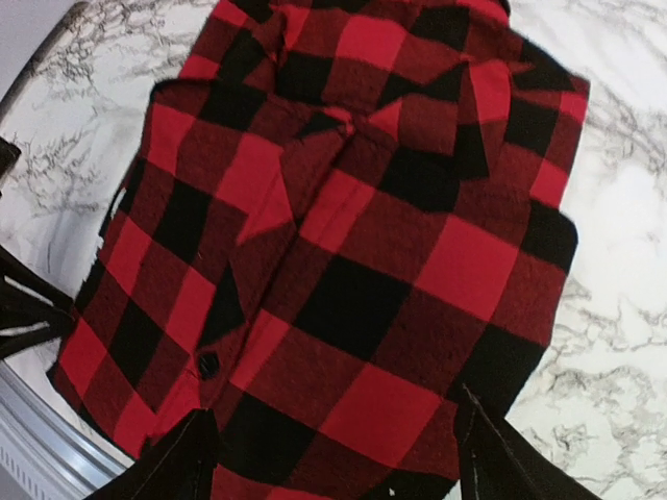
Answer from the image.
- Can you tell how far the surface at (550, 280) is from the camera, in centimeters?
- 14.7 centimeters
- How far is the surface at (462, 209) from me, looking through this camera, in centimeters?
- 16.7 centimeters
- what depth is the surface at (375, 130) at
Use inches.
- 7.0 inches
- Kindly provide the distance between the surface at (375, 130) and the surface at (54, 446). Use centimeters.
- 35.3 centimeters
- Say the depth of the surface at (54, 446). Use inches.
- 8.5 inches
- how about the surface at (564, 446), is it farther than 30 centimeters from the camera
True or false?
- false
